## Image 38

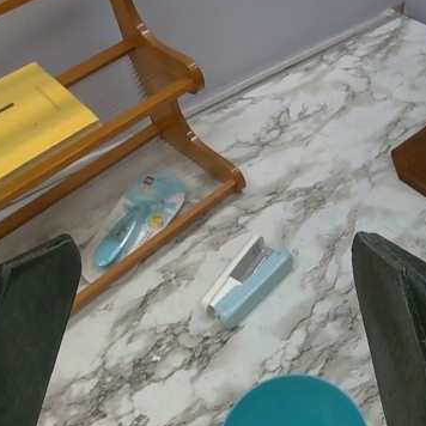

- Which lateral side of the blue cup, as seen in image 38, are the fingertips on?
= left
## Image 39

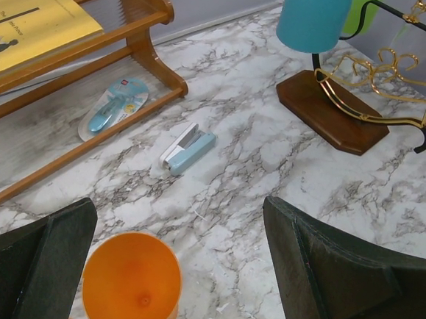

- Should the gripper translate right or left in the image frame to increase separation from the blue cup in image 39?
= left
